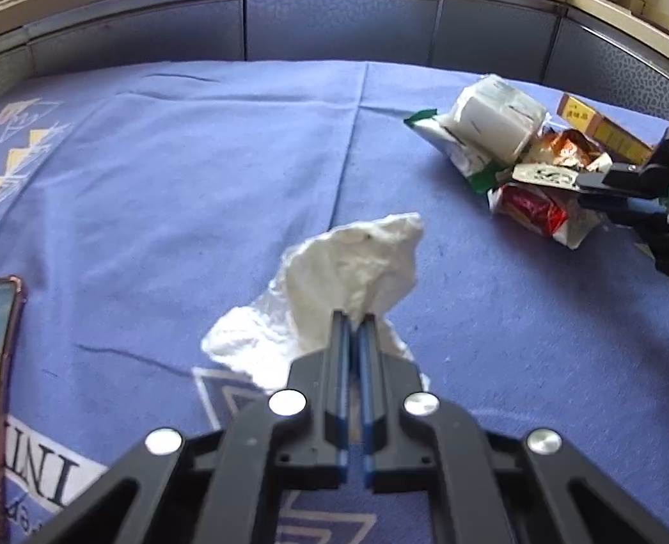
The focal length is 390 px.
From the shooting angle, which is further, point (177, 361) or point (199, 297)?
point (199, 297)

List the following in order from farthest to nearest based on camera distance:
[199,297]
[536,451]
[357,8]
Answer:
[357,8]
[199,297]
[536,451]

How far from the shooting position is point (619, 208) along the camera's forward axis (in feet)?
0.62

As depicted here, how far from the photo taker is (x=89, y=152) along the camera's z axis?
0.28m

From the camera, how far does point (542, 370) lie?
18.5cm

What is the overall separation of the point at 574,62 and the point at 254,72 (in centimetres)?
79.2

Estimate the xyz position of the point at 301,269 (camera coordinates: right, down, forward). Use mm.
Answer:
(-10, -1, 126)

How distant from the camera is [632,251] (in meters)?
0.24

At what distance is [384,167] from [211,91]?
0.21m

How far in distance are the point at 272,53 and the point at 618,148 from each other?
1.872 feet

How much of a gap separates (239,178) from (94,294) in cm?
12.8

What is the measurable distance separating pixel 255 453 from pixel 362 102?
33.8 centimetres

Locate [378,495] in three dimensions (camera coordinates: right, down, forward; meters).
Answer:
(0.018, 0.097, 0.150)

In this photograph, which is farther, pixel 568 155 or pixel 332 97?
pixel 332 97

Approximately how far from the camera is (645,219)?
181mm

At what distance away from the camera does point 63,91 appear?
381 mm

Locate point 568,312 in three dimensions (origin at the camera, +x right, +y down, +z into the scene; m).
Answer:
(0.141, 0.027, 0.209)

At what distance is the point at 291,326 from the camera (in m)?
0.14

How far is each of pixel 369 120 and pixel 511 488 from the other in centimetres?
31.3

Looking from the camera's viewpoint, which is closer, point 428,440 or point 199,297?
point 428,440

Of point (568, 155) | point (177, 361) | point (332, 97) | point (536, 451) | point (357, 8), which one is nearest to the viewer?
point (536, 451)

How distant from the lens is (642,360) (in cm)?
18.5

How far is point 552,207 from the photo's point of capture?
225mm
